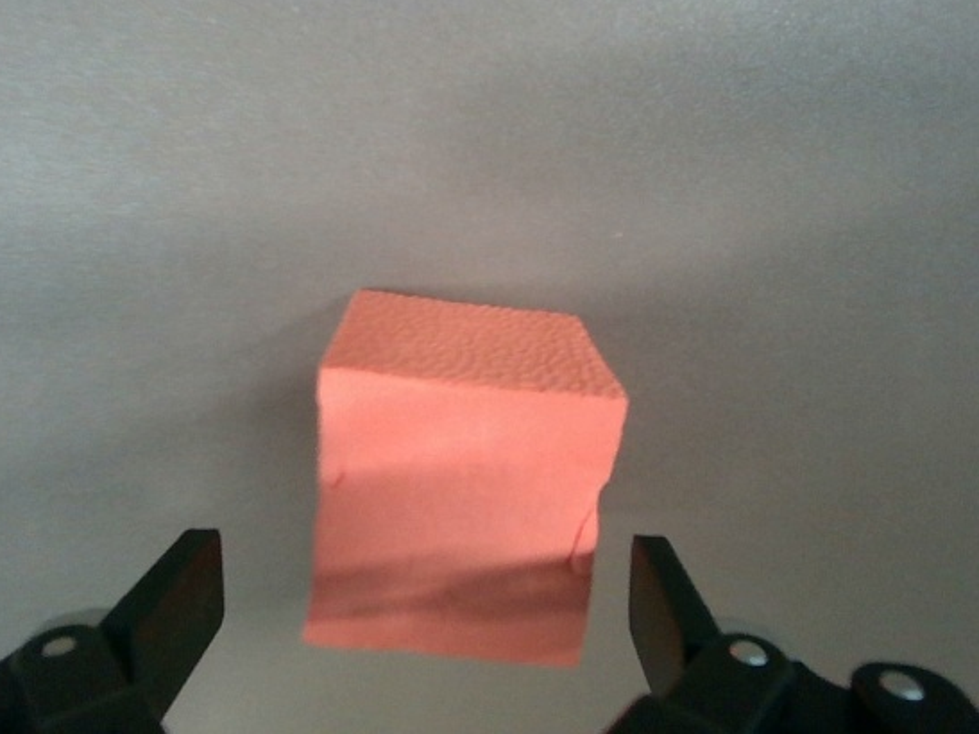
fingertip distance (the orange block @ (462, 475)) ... 5 cm
